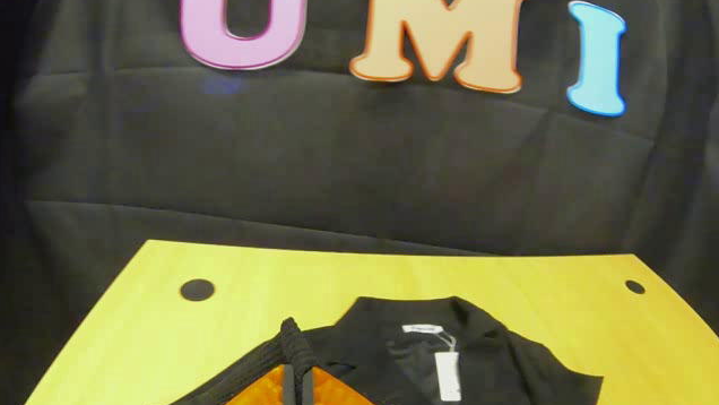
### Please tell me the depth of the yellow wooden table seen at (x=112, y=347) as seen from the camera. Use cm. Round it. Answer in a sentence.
The distance between the camera and the yellow wooden table seen at (x=112, y=347) comes out to 31 centimetres.

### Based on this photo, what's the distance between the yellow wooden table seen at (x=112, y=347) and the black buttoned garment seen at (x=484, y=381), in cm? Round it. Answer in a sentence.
The yellow wooden table seen at (x=112, y=347) and the black buttoned garment seen at (x=484, y=381) sit about 42 centimetres from each other.

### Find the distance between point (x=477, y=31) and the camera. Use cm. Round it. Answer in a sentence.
Measured from the camera, point (x=477, y=31) is 57 centimetres away.

